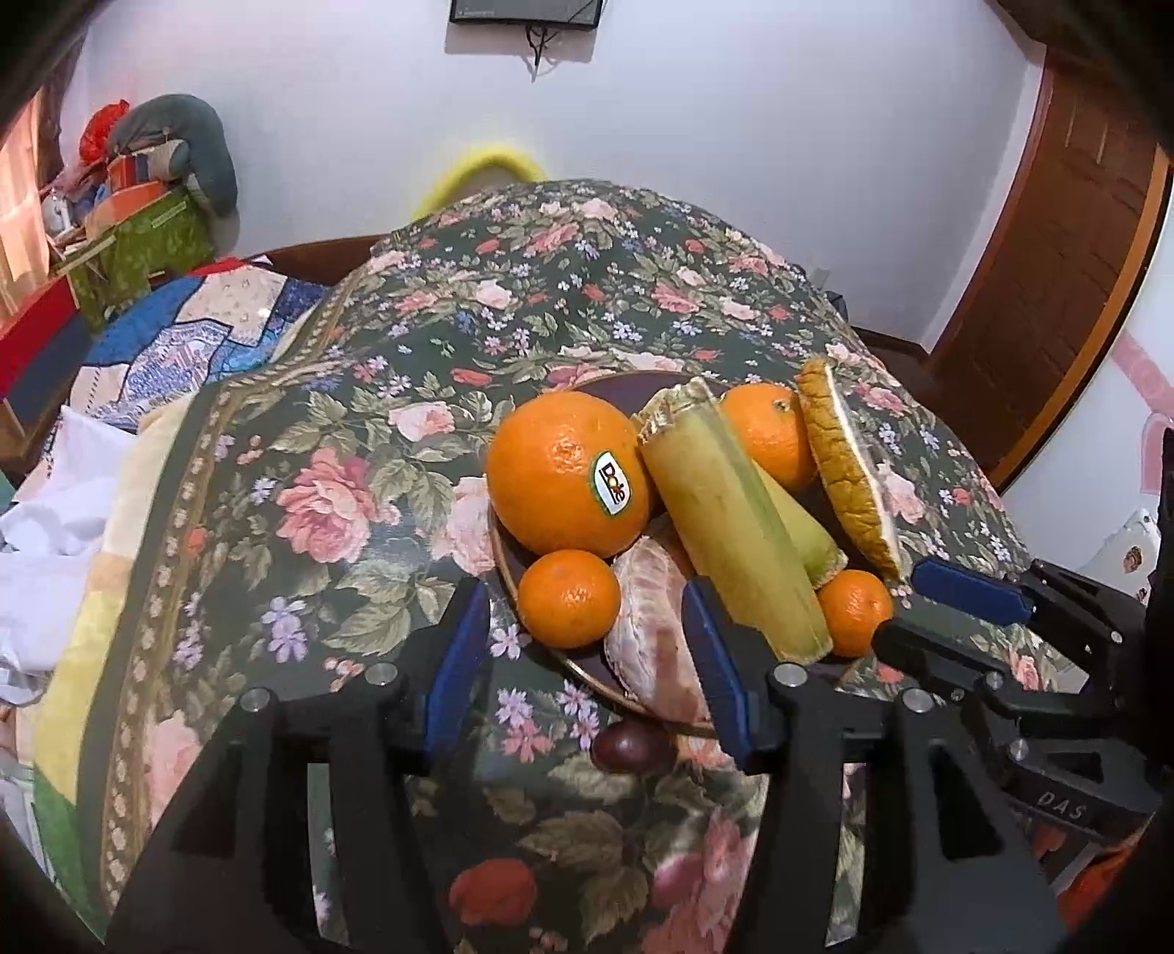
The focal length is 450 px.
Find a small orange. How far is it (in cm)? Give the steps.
Location: (569, 594)
Endpoints: (517, 599), (620, 599)
Size in the image = 620 − 517 = 103 px
True size ≈ 3.3 cm
Depth = focal length × true size ÷ size in the image = 450 × 3.3 ÷ 103 = 14.4 cm
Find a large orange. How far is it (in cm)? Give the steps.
Location: (564, 472)
Endpoints: (485, 468), (647, 478)
Size in the image = √((647 − 485)² + (478 − 468)²) = 162 px
True size ≈ 5.8 cm
Depth = focal length × true size ÷ size in the image = 450 × 5.8 ÷ 162 = 16.1 cm
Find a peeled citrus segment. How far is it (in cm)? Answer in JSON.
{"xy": [850, 475], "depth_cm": 17.1}
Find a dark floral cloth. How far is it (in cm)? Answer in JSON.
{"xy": [320, 514], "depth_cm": 16.9}
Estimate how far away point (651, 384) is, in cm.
25.3
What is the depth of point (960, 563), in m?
0.23
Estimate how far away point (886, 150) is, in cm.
107.4
